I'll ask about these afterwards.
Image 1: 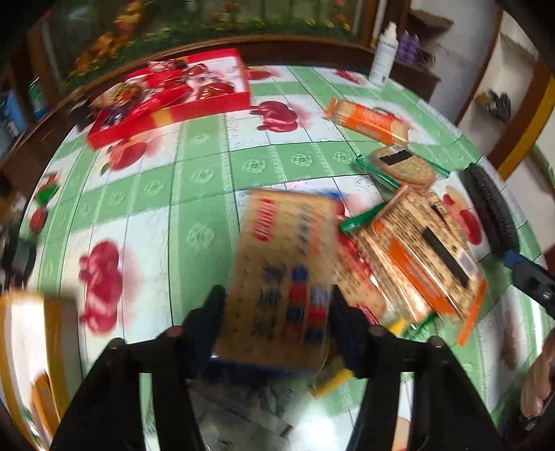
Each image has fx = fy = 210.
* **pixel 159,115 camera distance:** 22.3 centimetres
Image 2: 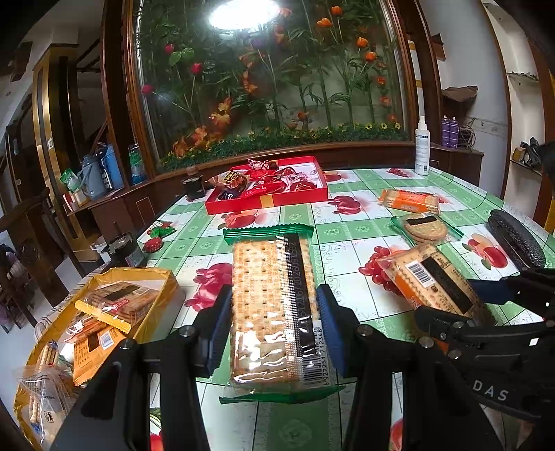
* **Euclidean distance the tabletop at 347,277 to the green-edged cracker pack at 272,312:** 15.2 centimetres
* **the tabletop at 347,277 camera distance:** 23.0 centimetres
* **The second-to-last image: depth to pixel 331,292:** 10.5 centimetres
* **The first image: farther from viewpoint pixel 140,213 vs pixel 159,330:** pixel 140,213
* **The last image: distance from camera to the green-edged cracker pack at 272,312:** 10.2 centimetres
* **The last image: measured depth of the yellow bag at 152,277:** 22.5 centimetres
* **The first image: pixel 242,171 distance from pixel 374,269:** 14.7 centimetres
